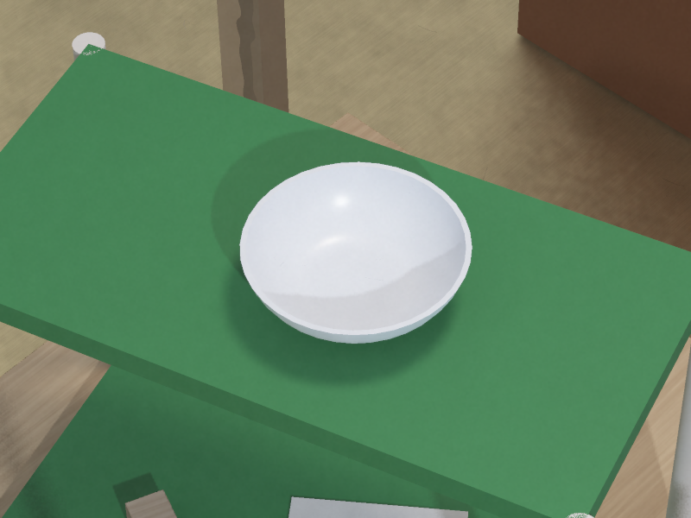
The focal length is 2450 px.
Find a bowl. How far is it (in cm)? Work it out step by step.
Pixel: (356, 251)
Edge pixels: (240, 252), (471, 252)
Span in pixels = 471 - 240 = 231 px
Actual span ≈ 11.8 cm
Depth = focal length * actual span / span in pixels = 2450 * 11.8 / 231 = 125.2 cm
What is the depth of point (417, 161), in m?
1.339
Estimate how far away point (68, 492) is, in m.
1.528
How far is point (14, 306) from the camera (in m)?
1.274
